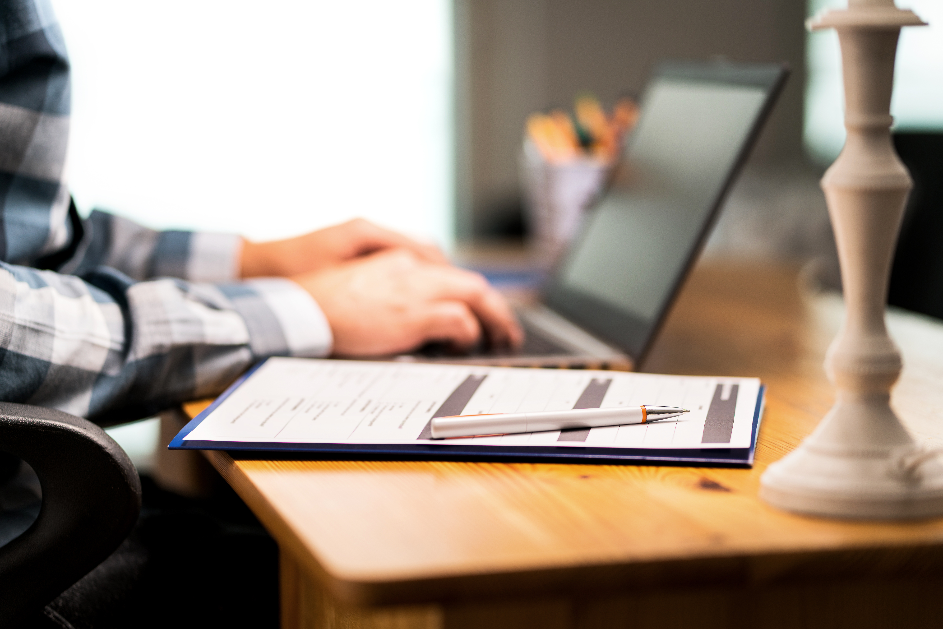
1. Tell me if the white paper form is beyond 100 centimeters from the camera. (Y/N)
N
2. Let me know the depth of the ballpoint pen. Report lengths in centimetres. Digits only.
69.8
3. So is the laptop further from the camera than 230 centimeters, would you say? (Y/N)
N
4. please estimate depth for the clipboard at (460, 401)
Report lengths in centimetres. Digits only.
75.1
5. Could you work out the distance between the white paper form at (471, 391) and the clipboard at (460, 401)? Report lengths in centimetres. Digits only.
2.1
